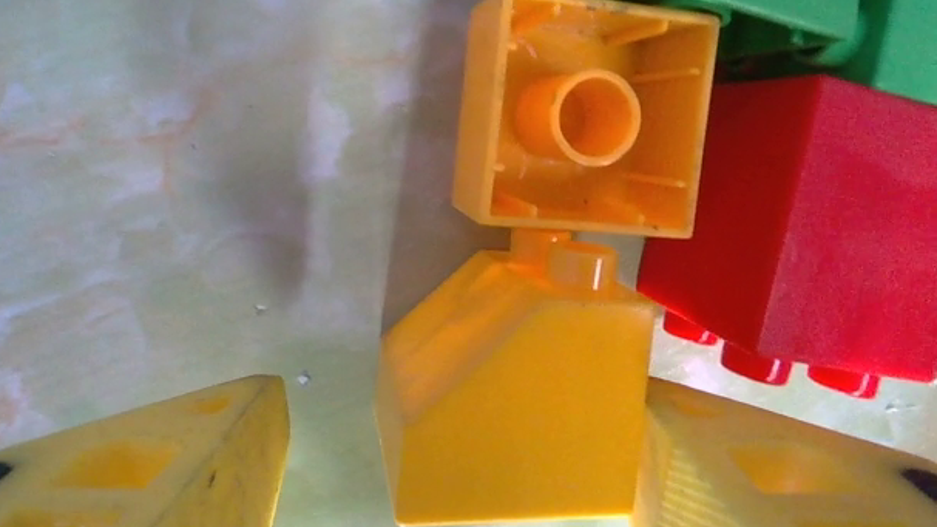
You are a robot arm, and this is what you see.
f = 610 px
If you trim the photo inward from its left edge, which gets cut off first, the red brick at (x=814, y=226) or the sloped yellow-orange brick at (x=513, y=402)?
the sloped yellow-orange brick
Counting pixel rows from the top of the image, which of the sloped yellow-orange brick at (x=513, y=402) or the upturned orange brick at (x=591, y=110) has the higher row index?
the sloped yellow-orange brick
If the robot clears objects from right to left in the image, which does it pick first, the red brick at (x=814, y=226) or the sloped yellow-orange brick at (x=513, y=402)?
the red brick
